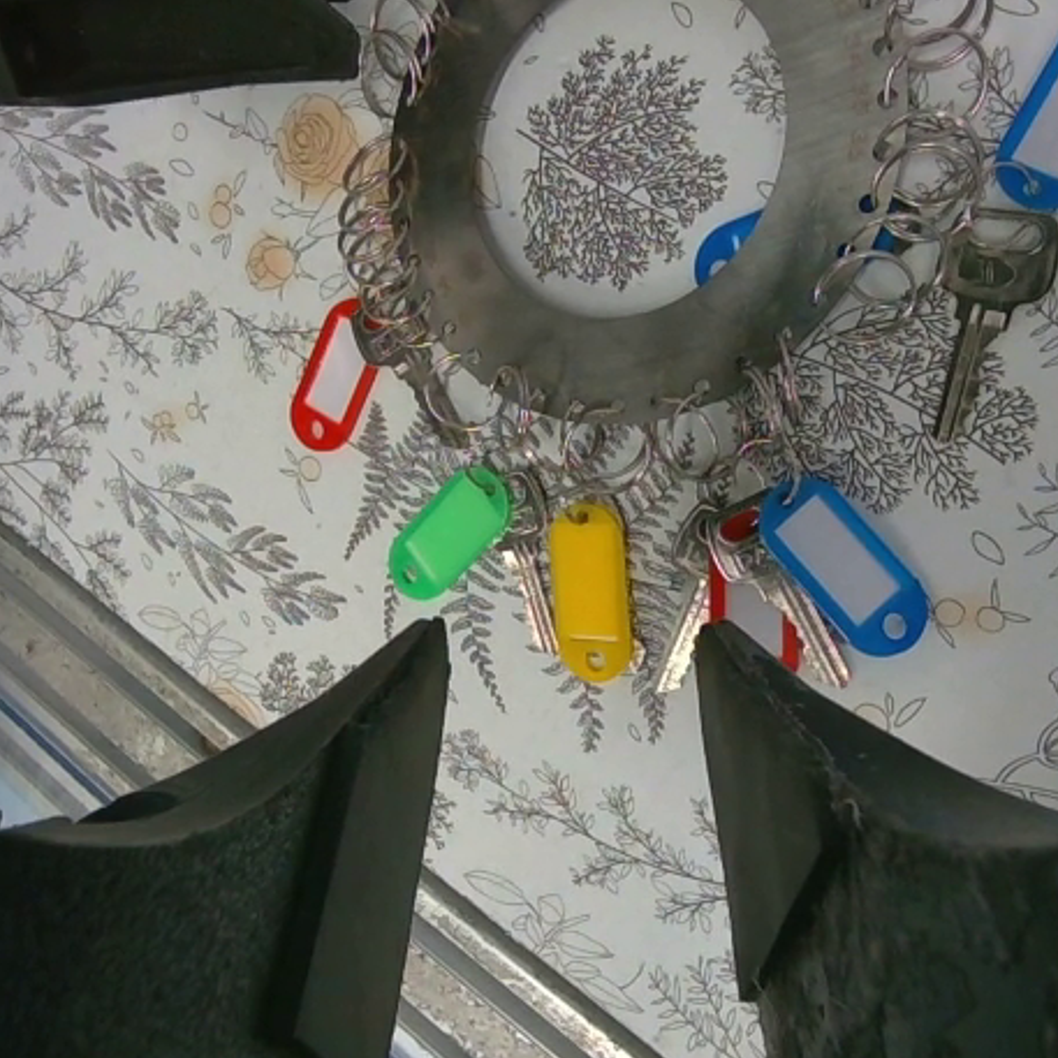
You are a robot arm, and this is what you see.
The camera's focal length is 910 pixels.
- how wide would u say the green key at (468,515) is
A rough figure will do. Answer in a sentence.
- For the green key at (468,515), the width is 21 mm.
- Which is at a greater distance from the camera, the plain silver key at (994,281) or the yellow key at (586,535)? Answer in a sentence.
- Measured from the camera, the farther of the plain silver key at (994,281) and the yellow key at (586,535) is the yellow key.
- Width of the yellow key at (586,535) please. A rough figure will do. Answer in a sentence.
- The yellow key at (586,535) measures 21 mm across.
